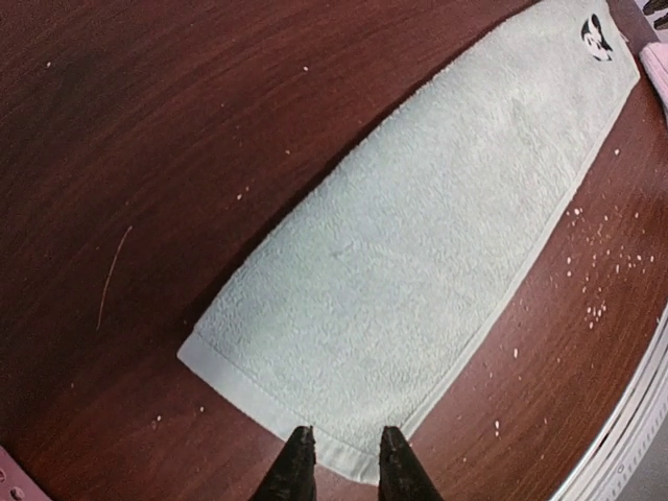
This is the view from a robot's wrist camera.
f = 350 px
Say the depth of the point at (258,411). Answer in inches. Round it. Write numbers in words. Six inches
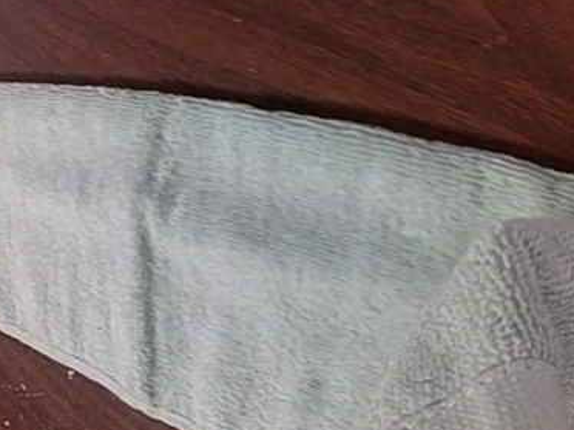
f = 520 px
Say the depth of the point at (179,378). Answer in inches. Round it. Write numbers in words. Eight inches
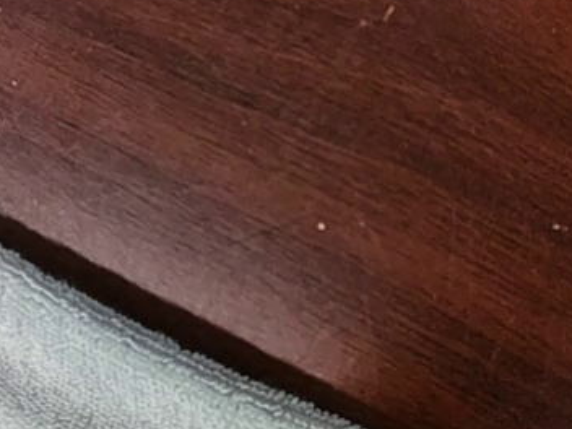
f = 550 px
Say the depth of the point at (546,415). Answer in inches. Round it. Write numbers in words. Three inches
